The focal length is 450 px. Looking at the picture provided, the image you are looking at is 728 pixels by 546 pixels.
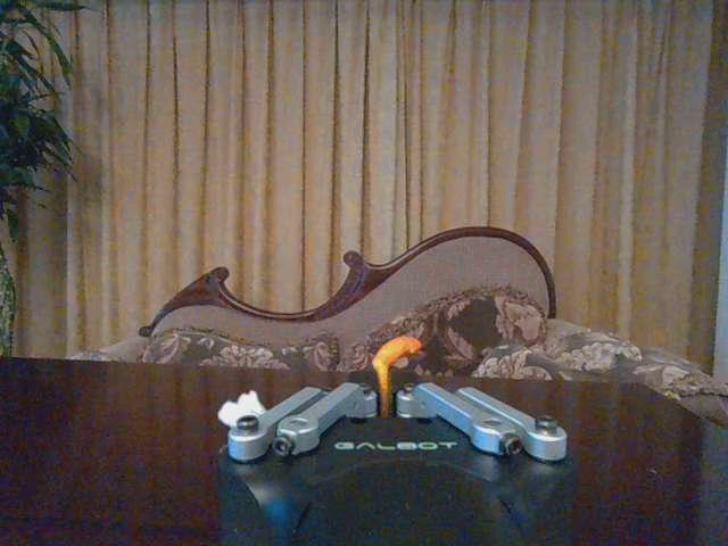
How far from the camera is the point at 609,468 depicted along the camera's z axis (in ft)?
1.247

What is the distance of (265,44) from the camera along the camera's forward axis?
230.9 cm

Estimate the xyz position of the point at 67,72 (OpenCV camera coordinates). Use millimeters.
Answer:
(-1342, -939, 2025)

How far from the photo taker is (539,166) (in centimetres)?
226.0

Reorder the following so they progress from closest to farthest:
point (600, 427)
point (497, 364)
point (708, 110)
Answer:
point (600, 427), point (497, 364), point (708, 110)

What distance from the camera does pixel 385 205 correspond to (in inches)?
89.24

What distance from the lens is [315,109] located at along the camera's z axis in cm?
230.5

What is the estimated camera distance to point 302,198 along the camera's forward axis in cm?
233.5

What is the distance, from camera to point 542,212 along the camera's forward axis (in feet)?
7.431

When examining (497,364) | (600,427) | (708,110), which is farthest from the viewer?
(708,110)

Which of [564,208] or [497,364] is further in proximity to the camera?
[564,208]

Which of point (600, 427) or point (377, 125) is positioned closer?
point (600, 427)

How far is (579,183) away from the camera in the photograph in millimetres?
2244

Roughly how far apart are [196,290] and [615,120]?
218.0 cm

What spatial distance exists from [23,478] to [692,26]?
298.4cm

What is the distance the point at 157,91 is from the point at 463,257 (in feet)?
6.100

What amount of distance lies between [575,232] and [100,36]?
2.715 m

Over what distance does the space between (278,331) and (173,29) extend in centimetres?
177.1

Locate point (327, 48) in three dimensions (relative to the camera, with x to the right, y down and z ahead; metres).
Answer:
(-0.168, -1.177, 2.285)

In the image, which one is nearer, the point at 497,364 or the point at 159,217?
the point at 497,364

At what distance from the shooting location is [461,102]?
228.0 cm

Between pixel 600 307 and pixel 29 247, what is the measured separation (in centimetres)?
311.5

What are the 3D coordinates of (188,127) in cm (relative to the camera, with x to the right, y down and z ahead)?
(-91.7, -79.4, 237.0)
